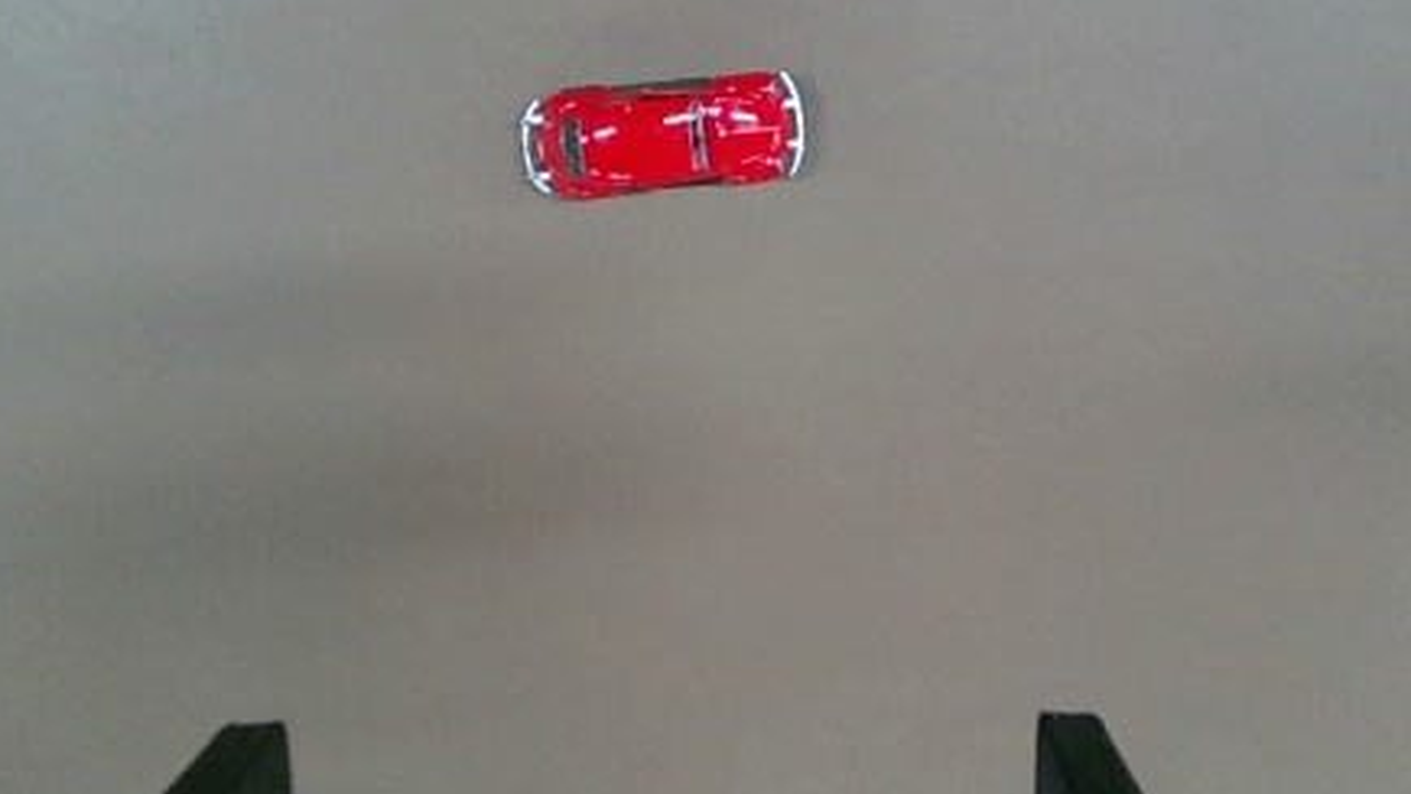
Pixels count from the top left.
### Is the toy small enough across to fit a 3 cm opening?
no

### How long is the toy physically?
12.0 cm

### Report the depth value at the toy.
52.0 cm

